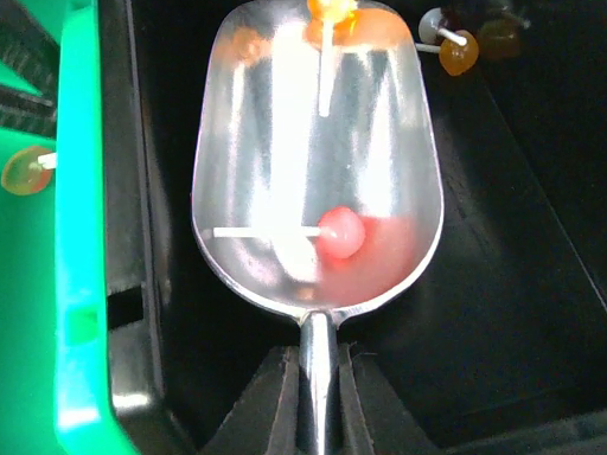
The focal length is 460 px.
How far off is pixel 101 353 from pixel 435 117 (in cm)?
13.8

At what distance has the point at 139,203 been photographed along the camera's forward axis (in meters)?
0.089

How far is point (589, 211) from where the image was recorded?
0.130 m

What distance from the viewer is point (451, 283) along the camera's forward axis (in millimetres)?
146

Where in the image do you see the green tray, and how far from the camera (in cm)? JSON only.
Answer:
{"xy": [81, 219], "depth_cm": 9.1}

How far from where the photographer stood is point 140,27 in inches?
4.56

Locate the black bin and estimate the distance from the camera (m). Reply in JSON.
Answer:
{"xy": [525, 255], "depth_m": 0.144}

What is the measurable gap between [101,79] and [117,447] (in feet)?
0.257

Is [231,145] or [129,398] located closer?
[129,398]

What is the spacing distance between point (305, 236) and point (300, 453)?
48 mm

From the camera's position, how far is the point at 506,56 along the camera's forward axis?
0.147m

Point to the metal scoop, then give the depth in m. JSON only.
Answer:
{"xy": [318, 160], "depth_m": 0.119}

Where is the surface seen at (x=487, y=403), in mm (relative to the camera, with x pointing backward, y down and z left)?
(-131, 50, -52)

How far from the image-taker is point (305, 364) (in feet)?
0.272

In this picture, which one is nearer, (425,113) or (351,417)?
(351,417)

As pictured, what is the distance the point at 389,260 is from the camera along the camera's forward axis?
10.4 centimetres

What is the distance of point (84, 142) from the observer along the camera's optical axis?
0.324 feet

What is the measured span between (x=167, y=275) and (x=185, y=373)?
18 millimetres

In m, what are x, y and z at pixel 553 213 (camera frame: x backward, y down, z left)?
(-0.147, -0.004, -0.080)

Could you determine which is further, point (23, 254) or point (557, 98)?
point (23, 254)
